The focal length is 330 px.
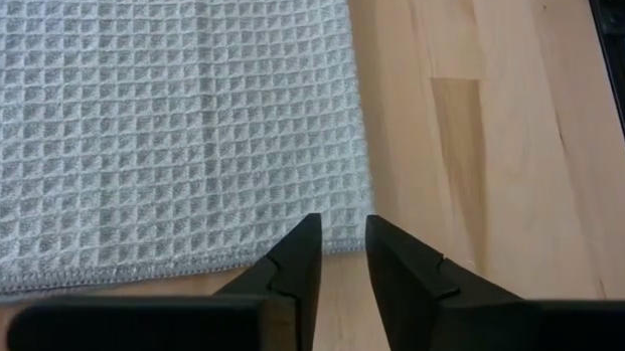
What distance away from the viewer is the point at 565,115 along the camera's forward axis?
0.19 metres

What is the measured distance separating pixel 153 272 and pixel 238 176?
0.169ft

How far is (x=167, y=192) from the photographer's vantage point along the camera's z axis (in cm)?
13.7

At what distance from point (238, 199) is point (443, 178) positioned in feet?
0.34

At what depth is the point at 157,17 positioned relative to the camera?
0.15 meters

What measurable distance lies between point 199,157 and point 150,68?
0.05 meters

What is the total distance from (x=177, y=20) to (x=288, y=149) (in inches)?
3.17

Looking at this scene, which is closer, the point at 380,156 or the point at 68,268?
the point at 68,268

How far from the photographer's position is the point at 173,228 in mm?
134

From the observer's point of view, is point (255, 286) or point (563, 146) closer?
point (255, 286)

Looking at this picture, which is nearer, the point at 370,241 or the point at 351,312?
the point at 370,241

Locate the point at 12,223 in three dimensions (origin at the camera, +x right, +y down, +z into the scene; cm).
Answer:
(-11.3, 1.8, 12.2)

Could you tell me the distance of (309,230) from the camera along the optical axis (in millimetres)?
90

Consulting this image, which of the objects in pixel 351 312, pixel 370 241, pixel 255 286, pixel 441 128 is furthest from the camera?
pixel 441 128

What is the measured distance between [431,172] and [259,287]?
0.425 feet

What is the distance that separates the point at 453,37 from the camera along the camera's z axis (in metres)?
0.19

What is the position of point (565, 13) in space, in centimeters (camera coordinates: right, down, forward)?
(16.6, -10.6, 21.0)

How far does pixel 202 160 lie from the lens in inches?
5.67

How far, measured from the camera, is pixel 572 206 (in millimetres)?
182

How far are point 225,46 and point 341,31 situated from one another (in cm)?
5.9

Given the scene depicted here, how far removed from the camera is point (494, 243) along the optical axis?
6.58 inches

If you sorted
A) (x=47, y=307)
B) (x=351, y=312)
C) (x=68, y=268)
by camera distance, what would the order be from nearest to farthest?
(x=47, y=307)
(x=68, y=268)
(x=351, y=312)

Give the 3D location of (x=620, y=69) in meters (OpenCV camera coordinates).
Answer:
(0.198, -0.068, 0.206)
